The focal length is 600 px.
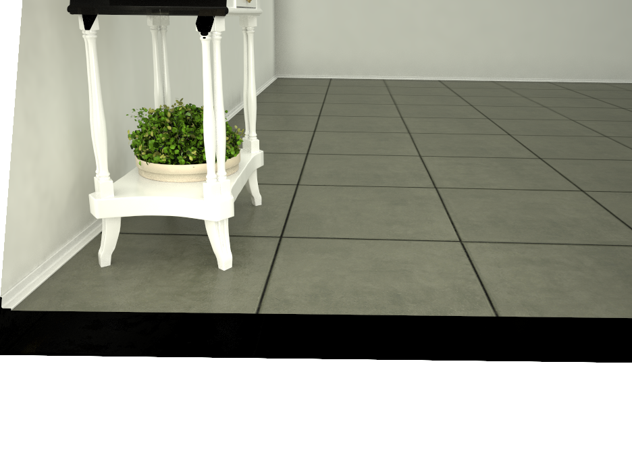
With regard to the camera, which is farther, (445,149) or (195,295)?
(445,149)

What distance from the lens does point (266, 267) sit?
1.74 metres

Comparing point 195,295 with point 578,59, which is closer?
point 195,295

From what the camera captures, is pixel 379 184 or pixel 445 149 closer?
pixel 379 184

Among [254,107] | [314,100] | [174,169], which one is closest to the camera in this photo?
[174,169]

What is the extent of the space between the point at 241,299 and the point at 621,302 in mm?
976

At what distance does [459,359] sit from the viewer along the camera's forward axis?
4.86 feet

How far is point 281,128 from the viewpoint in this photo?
12.2ft

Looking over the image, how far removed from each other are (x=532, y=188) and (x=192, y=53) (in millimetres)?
1859

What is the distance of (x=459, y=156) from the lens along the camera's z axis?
304 cm

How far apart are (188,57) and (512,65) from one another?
4.52 metres

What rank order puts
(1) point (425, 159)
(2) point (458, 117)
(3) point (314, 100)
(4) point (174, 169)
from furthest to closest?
(3) point (314, 100) > (2) point (458, 117) > (1) point (425, 159) > (4) point (174, 169)

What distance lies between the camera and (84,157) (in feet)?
6.26

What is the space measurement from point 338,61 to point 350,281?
5294 millimetres

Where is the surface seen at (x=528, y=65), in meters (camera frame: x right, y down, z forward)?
(2.35, -1.90, 6.41)

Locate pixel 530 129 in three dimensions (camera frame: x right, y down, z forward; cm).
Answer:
(138, -69, 377)

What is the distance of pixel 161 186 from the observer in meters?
1.76

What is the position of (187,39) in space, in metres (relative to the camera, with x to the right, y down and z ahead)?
(-0.66, -1.02, 3.01)

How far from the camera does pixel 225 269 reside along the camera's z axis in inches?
67.7

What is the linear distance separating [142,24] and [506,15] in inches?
197

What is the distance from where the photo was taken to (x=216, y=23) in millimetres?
1491

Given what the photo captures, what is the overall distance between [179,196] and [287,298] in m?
0.42

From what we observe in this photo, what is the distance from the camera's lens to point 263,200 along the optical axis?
7.63 feet
